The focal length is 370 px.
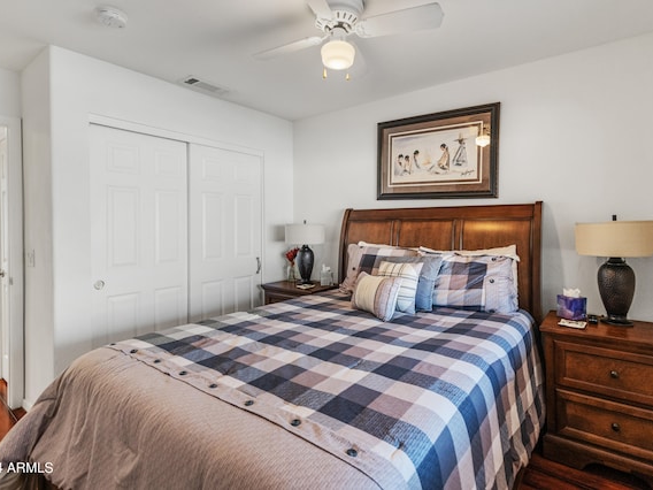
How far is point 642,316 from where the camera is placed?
2.24 m

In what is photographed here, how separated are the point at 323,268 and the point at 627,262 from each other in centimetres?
247

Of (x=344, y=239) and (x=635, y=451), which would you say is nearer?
(x=635, y=451)

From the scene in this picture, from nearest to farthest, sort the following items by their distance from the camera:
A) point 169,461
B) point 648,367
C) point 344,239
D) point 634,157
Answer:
1. point 169,461
2. point 648,367
3. point 634,157
4. point 344,239

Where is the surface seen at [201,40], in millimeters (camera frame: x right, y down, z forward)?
(-808, -1328, 2413)

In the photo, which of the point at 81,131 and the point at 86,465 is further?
the point at 81,131

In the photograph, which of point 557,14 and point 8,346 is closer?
point 557,14

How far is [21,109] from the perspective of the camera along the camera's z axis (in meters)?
2.87

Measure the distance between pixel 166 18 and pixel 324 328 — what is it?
2010 millimetres

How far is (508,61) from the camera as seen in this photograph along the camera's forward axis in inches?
103

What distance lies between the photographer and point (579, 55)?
2439 mm

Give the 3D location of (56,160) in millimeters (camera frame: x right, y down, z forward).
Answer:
(-1788, -562, 2501)

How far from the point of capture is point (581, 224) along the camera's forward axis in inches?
84.6

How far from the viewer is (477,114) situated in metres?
2.86

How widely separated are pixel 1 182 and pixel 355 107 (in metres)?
3.14

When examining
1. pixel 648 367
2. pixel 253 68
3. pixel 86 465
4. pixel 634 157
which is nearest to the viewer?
pixel 86 465

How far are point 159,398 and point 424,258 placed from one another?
1865mm

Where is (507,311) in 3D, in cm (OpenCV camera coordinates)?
(115, 42, 228)

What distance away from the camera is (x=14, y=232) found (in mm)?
2846

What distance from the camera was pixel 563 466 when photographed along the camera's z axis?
2.05 m

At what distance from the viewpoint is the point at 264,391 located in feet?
4.21

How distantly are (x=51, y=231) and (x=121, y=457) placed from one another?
186cm

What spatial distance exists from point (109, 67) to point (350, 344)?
2654 mm
